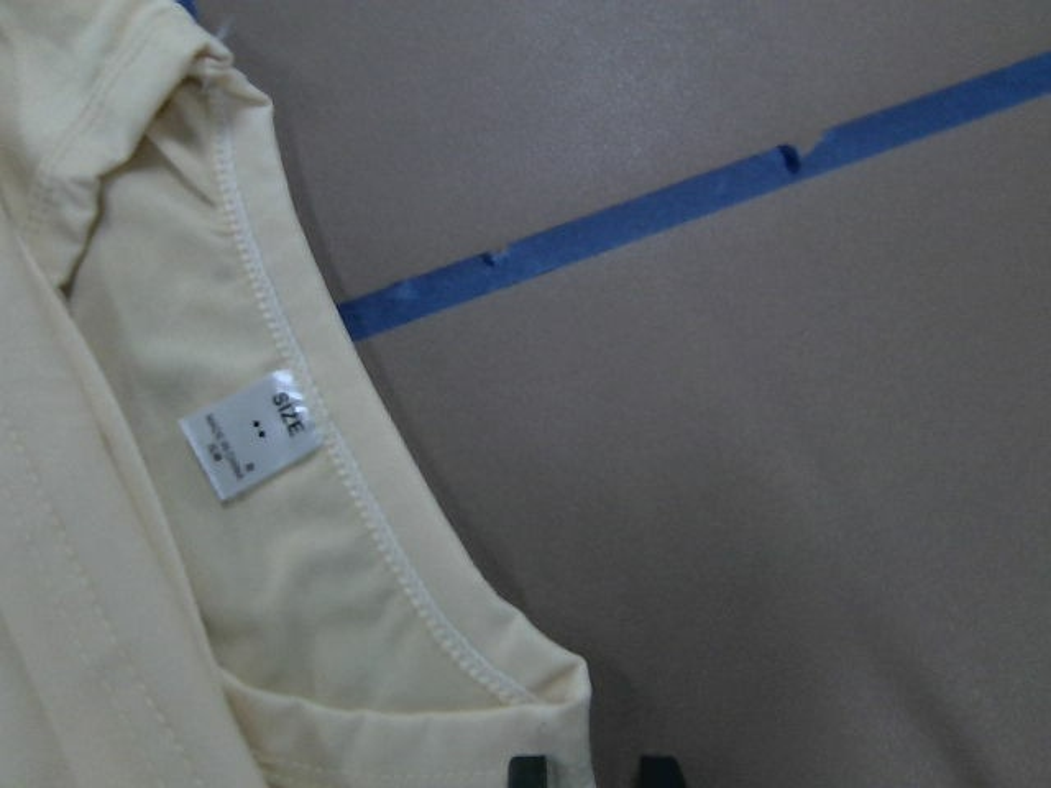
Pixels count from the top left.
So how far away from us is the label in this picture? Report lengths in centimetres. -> 17.1 cm
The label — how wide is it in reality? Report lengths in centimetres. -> 2.7 cm
